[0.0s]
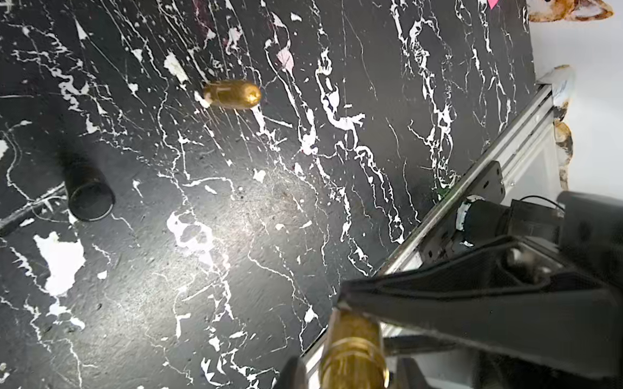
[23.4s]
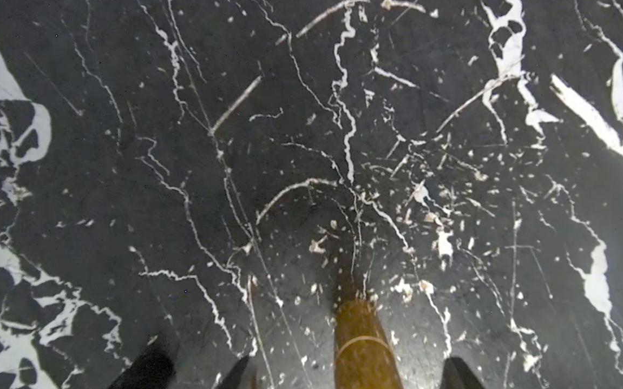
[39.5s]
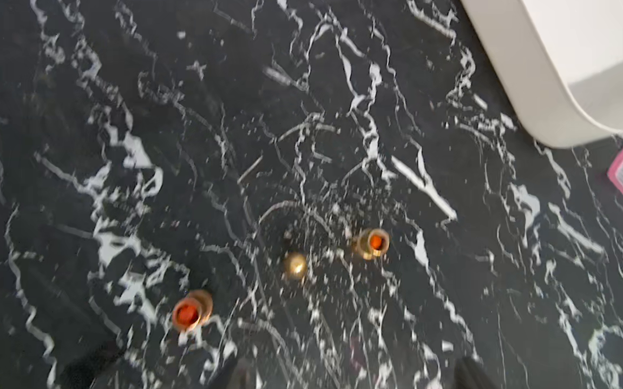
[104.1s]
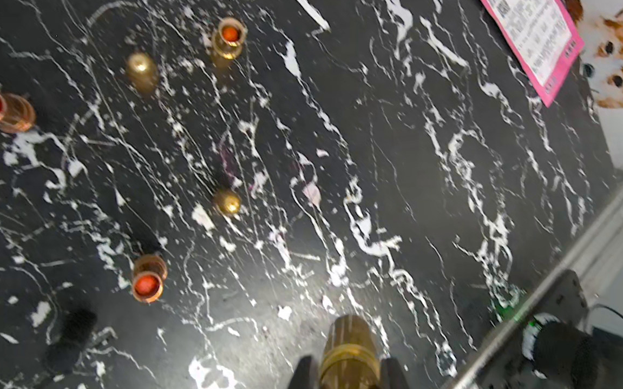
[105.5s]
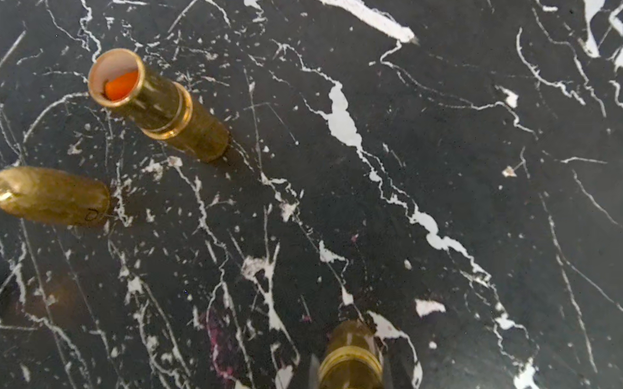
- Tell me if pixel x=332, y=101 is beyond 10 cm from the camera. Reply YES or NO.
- YES
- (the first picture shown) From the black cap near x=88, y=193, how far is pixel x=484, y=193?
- approximately 49.1 cm
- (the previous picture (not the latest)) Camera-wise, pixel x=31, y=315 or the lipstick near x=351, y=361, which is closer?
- the lipstick near x=351, y=361
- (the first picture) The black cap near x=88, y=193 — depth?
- approximately 19.7 cm
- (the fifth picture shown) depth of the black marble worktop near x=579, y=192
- approximately 13.0 cm
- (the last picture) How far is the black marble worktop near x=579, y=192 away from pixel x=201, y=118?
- approximately 14.6 cm
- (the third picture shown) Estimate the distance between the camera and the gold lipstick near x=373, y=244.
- approximately 27.4 cm
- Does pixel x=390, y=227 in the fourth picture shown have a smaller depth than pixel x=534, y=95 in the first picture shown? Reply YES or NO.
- YES
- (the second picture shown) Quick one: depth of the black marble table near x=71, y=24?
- approximately 14.2 cm
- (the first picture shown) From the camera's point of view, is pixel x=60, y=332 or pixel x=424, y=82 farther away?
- pixel x=424, y=82
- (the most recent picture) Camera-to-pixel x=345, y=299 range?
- approximately 14.2 cm
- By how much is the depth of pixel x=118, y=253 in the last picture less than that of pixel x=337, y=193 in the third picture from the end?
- 15.7 cm
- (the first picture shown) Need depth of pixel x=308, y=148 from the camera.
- approximately 34.9 cm
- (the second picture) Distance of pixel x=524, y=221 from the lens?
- approximately 14.0 cm
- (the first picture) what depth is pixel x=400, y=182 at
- approximately 42.7 cm
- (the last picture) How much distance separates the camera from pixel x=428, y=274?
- approximately 13.7 cm
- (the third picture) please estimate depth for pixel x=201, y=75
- approximately 32.2 cm
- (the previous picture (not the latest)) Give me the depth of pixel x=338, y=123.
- approximately 32.8 cm
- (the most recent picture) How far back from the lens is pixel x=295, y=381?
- approximately 8.4 cm
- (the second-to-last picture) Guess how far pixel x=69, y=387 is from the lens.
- approximately 27.5 cm
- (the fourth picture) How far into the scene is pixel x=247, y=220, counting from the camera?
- approximately 30.7 cm
